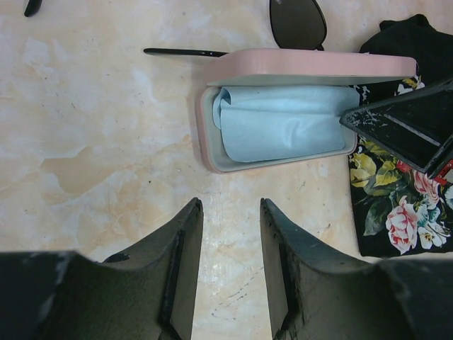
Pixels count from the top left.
How far ahead of the fingertips is the small light-blue cloth at (x=266, y=123), measured along the gripper's pointing direction?
[A] 21.9 centimetres
[B] 5.0 centimetres
[C] 2.4 centimetres
[D] 10.4 centimetres
Answer: [D] 10.4 centimetres
Sideways, where's the small light-blue cloth at (x=266, y=123) compared to the fingertips?
[A] 2.9 centimetres to the left
[B] 2.9 centimetres to the right
Answer: [B] 2.9 centimetres to the right
